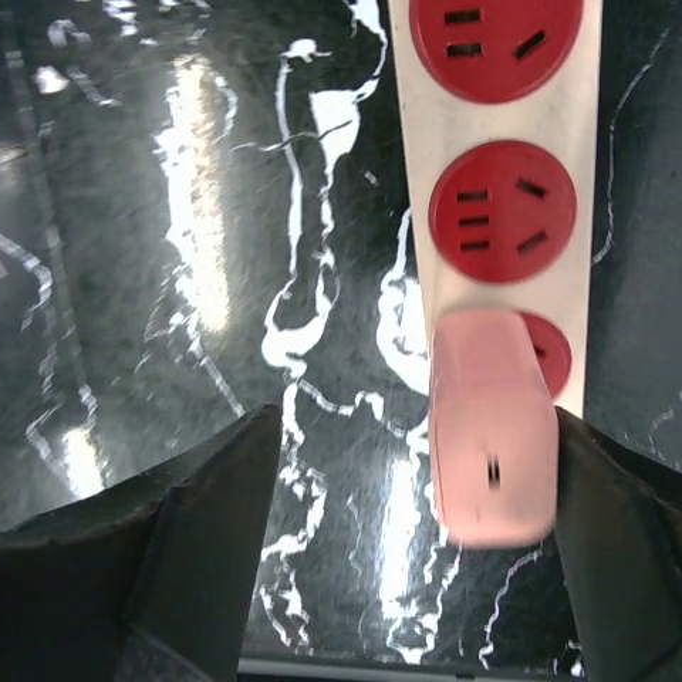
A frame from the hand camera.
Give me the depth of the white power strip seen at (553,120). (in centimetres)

12.8 cm, roughly.

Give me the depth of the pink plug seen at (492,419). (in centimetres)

11.8 cm, roughly.

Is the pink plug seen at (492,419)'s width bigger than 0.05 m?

No

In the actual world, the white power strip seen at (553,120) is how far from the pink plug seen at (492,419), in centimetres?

About 7.0 cm.

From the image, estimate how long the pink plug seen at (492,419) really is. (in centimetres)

It's 5.9 cm long.

